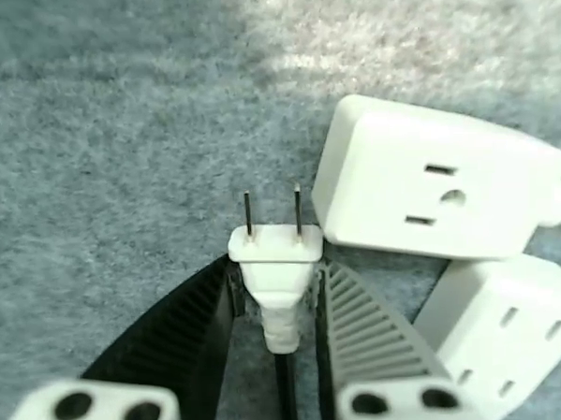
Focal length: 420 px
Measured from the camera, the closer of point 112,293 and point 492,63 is point 492,63.
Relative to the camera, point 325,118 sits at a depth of 12 cm.
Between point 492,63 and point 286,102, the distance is 5 cm.
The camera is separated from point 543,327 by 12 cm.
